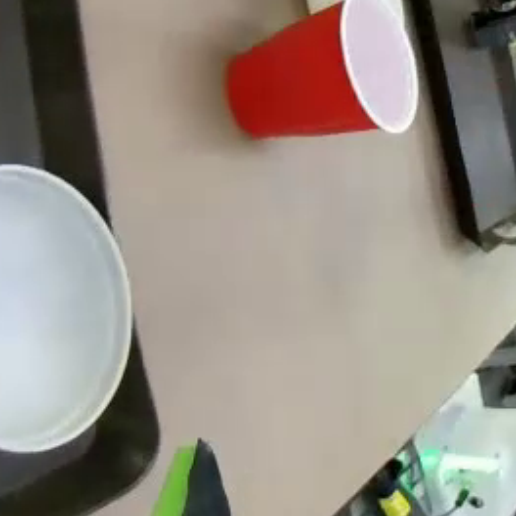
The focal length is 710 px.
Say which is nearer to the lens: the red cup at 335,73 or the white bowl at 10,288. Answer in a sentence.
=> I'd say the white bowl.
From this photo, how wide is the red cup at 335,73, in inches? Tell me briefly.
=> The red cup at 335,73: about 3.1 inches.
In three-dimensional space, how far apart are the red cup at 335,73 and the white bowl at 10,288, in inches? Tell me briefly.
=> approx 8.7 inches
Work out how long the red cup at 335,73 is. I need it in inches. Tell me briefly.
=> About 5.1 inches.
